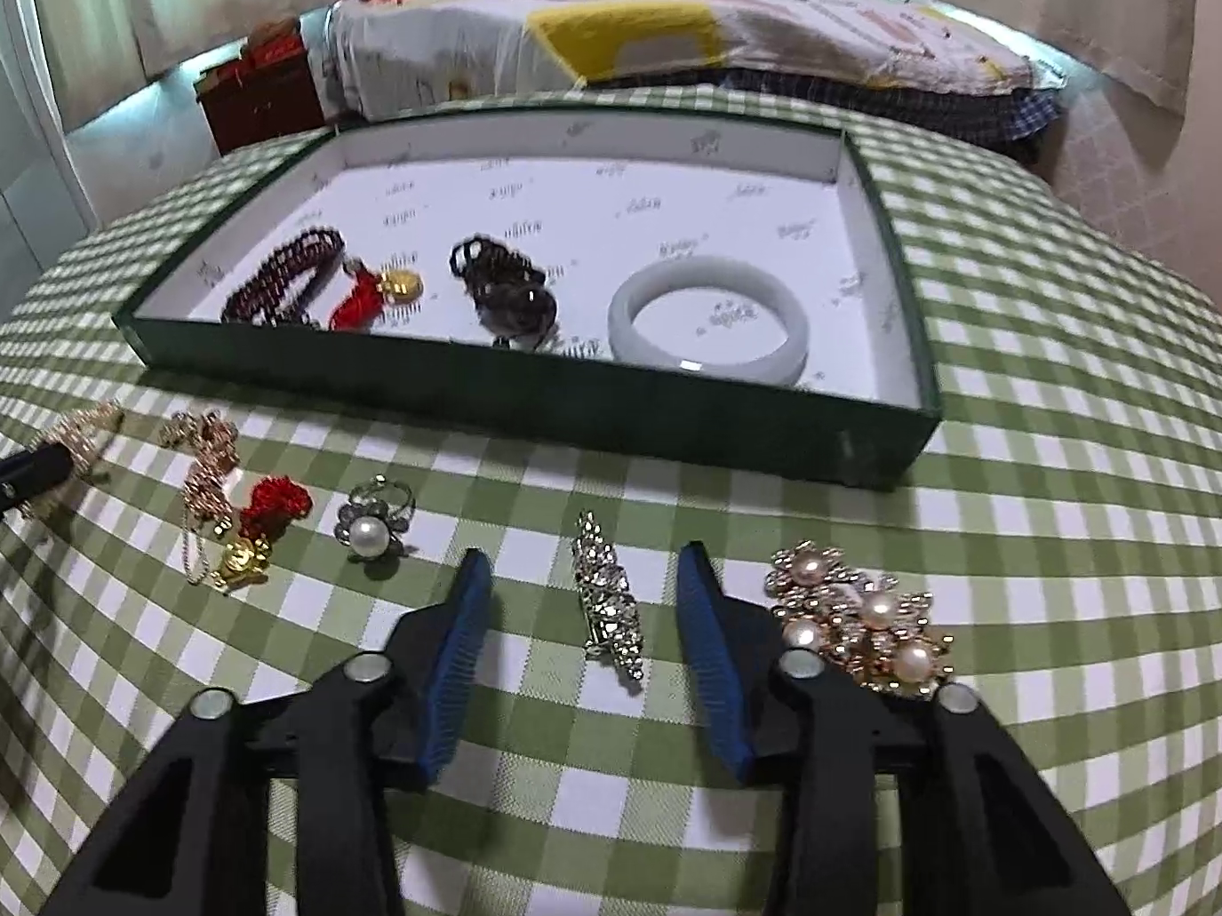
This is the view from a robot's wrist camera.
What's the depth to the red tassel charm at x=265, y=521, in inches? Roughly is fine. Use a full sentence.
From the viewpoint of this photo, the red tassel charm at x=265, y=521 is 6 inches away.
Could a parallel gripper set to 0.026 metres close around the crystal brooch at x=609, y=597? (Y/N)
Y
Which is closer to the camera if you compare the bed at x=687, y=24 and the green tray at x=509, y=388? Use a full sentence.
Of the green tray at x=509, y=388 and the bed at x=687, y=24, the one nearer the lens is the green tray.
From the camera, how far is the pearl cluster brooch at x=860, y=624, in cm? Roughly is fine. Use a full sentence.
Looking through the camera, the pearl cluster brooch at x=860, y=624 is about 11 centimetres away.
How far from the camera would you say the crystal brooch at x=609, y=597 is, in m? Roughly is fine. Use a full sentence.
The range from the camera to the crystal brooch at x=609, y=597 is 0.12 metres.
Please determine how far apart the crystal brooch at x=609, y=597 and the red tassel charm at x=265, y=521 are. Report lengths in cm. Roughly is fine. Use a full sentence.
The distance from the crystal brooch at x=609, y=597 to the red tassel charm at x=265, y=521 is 10 centimetres.
